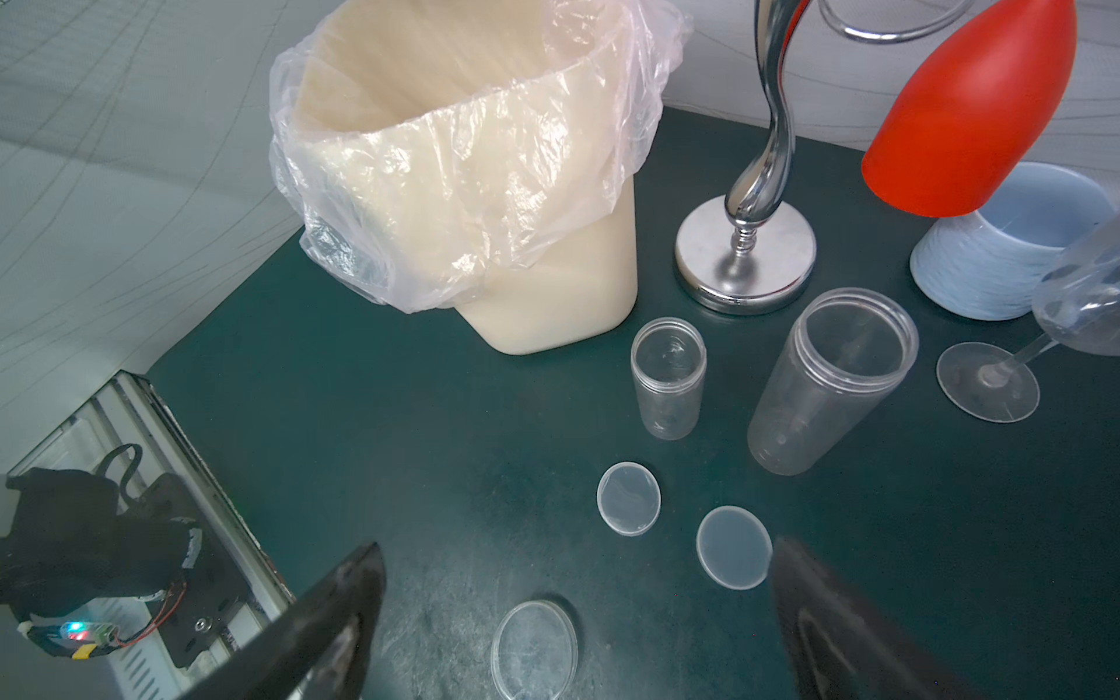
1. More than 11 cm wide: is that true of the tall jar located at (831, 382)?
No
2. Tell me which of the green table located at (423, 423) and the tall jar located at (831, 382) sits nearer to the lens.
The tall jar
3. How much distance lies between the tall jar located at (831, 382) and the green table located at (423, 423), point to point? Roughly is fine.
About 0.37 m
